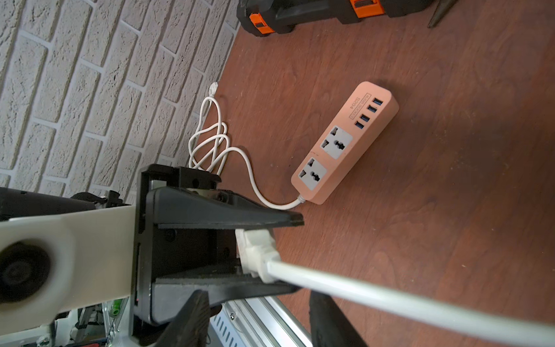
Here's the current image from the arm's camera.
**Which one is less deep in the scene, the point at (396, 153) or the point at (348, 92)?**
the point at (396, 153)

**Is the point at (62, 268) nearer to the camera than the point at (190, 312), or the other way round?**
the point at (190, 312)

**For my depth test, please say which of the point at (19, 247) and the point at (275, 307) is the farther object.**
the point at (275, 307)

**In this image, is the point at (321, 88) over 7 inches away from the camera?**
yes

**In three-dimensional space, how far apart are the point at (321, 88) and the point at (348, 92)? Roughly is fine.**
approximately 2 inches

